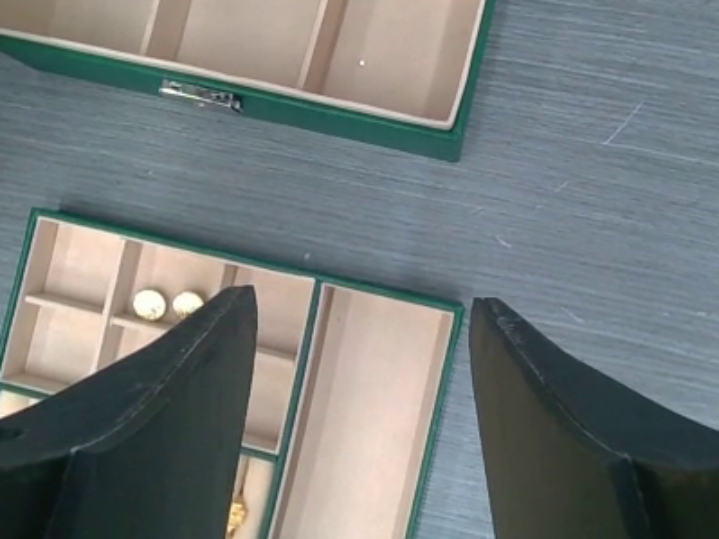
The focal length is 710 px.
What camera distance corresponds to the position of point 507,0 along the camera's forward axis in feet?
1.118

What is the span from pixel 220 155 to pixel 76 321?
0.363 feet

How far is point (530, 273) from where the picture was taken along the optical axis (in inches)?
13.32

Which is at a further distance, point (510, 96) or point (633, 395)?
point (510, 96)

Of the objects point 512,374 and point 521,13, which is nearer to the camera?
point 512,374

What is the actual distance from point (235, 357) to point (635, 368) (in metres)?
0.255

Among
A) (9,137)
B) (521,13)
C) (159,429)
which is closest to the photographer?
(159,429)

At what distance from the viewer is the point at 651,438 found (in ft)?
0.240

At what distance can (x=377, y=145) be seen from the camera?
34.7 cm

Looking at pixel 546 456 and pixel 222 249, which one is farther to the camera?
pixel 222 249

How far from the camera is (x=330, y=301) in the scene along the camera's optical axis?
34.6 cm

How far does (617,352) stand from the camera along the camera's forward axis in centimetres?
33.3

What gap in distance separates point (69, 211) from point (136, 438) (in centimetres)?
31.9

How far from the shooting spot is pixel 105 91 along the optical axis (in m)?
0.364

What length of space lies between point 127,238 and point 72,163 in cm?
6.2

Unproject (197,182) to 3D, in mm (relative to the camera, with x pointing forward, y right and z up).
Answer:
(358, -82, 44)

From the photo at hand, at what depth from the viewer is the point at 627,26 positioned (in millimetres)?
333

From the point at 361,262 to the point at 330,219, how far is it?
26 mm

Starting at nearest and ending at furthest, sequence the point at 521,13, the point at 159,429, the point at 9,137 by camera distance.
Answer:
the point at 159,429, the point at 521,13, the point at 9,137

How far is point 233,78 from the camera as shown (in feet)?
0.962

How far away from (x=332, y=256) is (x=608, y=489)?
0.289 metres

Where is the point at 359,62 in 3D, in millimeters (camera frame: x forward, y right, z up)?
(345, 0, 103)

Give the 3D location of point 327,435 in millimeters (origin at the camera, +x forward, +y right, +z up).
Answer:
(346, -15, -79)
